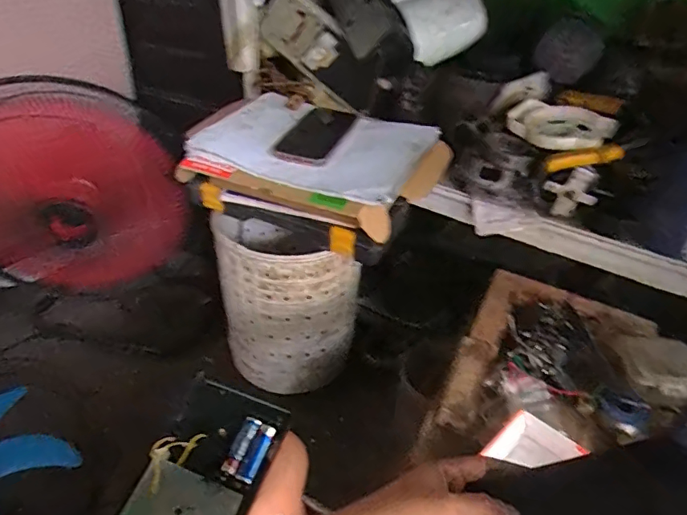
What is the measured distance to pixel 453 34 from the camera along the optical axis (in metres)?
0.878

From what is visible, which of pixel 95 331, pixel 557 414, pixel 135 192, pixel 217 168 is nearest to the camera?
pixel 557 414

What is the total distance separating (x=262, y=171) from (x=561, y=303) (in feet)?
1.507

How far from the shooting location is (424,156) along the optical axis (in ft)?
2.319

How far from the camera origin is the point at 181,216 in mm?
1112

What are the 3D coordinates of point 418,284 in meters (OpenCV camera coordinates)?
(0.161, 0.058, 1.068)

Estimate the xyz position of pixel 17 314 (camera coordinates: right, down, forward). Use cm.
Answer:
(-68.2, 12.0, 104.0)

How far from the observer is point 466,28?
34.49 inches

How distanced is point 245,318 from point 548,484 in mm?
598

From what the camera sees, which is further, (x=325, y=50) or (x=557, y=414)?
(x=325, y=50)

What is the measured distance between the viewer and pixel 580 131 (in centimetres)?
80.7

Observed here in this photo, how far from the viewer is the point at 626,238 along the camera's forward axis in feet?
2.478

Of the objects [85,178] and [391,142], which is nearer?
[391,142]

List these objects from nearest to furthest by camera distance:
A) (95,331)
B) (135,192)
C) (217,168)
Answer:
(217,168) < (135,192) < (95,331)

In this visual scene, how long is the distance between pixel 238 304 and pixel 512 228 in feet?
1.493

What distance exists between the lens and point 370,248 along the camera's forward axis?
2.352 ft

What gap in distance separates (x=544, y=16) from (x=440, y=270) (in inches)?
19.79

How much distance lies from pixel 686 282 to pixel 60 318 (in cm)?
116.6

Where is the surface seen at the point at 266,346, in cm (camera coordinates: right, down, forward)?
(-13.7, 15.7, 87.9)

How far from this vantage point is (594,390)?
2.010 ft

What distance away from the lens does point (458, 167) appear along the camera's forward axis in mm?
801

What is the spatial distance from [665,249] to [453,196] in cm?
31.1

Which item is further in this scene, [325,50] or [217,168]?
[325,50]
